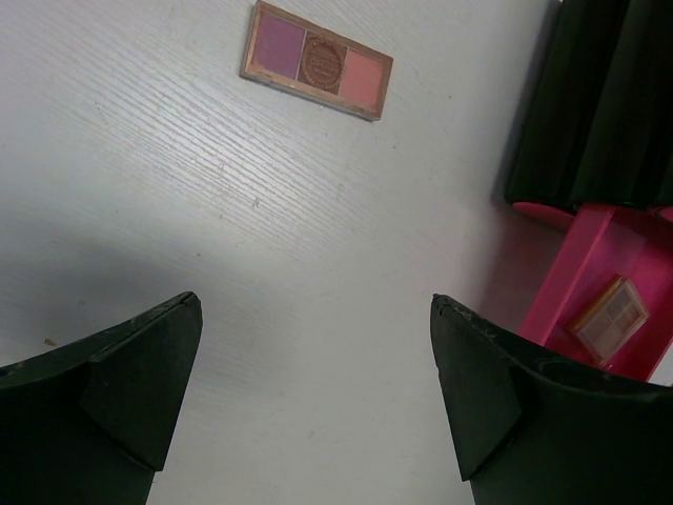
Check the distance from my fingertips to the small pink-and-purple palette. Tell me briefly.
I estimate 20.0 cm.
